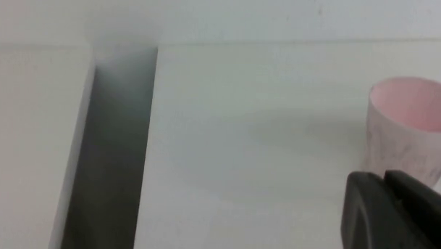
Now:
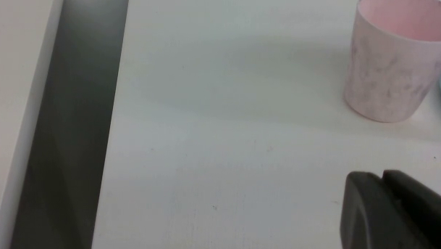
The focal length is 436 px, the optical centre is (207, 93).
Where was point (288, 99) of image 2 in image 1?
[309, 177]
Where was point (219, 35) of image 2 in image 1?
[240, 110]
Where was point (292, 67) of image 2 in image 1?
[312, 143]
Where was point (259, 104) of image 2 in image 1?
[281, 182]
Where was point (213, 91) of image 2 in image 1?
[237, 169]
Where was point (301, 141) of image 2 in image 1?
[322, 222]
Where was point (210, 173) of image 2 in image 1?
out of view
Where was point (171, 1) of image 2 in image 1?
[195, 76]
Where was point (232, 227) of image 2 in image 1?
out of view
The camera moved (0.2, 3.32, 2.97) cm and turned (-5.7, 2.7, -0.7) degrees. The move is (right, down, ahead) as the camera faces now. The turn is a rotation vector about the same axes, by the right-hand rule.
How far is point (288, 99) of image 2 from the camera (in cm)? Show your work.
Same point in image 1: (309, 177)
Lens distortion: small
Without the rotation = (309, 177) rotated by (5.7, -2.7, 0.7) degrees = (286, 133)
Disparity in y = 133 - 99 = 34 px
Pixels from centre = 133 - 93 = 40 px
Depth = (focal length · move down - pixels from centre · move ahead) / disparity = (436 · 3.32 - 40 · 2.97) / 34 = (1447.52 - 118.8) / 34 = 1328.72 / 34 = 39.1 cm
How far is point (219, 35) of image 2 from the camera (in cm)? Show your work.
Same point in image 1: (240, 110)
Lens distortion: small
Without the rotation = (240, 110) rotated by (5.7, -2.7, 0.7) degrees = (219, 67)
Disparity in y = 67 - 35 = 32 px
Pixels from centre = 67 - 93 = -26 px
Depth = (focal length · move down - pixels from centre · move ahead) / disparity = (436 · 3.32 - (-26) · 2.97) / 32 = (1447.52 - (-77.22)) / 32 = 1524.74 / 32 = 47.6 cm
